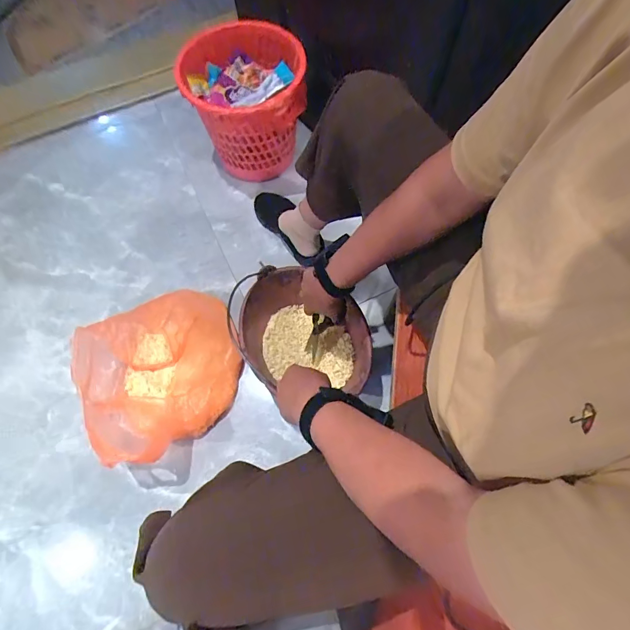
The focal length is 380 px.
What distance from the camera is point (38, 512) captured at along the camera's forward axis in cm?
75.9

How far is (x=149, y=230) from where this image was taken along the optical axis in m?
0.899

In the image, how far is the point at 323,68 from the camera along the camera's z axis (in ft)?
2.703

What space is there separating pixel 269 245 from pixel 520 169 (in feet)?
2.364

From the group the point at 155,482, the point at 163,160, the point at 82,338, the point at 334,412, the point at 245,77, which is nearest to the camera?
the point at 334,412

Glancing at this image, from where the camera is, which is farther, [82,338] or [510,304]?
[82,338]

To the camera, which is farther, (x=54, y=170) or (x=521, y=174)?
(x=54, y=170)

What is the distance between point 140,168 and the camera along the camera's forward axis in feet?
3.340

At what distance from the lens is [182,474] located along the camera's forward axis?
77.2 centimetres

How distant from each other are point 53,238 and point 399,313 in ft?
2.873

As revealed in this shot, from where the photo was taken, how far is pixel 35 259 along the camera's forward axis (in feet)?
3.120

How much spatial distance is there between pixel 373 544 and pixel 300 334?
0.508 metres

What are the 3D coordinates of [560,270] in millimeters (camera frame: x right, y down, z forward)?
(145, -26, 227)

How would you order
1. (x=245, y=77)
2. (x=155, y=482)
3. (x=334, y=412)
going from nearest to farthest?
(x=334, y=412) < (x=155, y=482) < (x=245, y=77)

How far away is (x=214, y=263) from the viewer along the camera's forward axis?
0.928m

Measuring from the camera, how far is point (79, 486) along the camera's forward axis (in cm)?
76.1

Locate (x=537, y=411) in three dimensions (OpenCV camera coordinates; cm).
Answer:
(12.5, 5.4, 21.6)

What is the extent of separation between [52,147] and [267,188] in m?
0.596

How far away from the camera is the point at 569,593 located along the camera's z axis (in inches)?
6.45

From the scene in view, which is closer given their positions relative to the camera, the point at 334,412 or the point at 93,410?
the point at 334,412

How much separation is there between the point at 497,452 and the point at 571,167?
0.190 meters

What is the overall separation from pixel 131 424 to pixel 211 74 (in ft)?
2.501

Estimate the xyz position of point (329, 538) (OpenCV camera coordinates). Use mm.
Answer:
(13, 193, 332)
